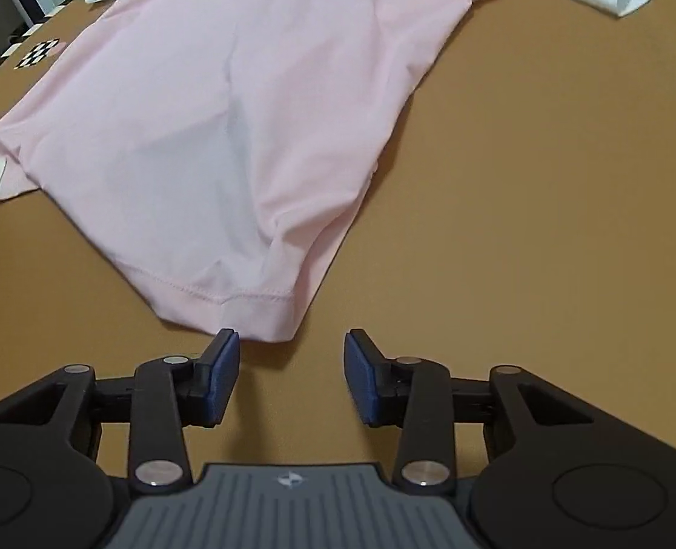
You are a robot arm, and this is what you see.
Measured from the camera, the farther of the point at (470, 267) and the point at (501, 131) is the point at (501, 131).
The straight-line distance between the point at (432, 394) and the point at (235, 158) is 7.0in.
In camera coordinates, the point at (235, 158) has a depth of 8.8in.
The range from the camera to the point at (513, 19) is 10.3in.
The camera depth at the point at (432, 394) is 3.3in.
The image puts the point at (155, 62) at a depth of 11.4in.
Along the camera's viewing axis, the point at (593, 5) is 10.4in out.
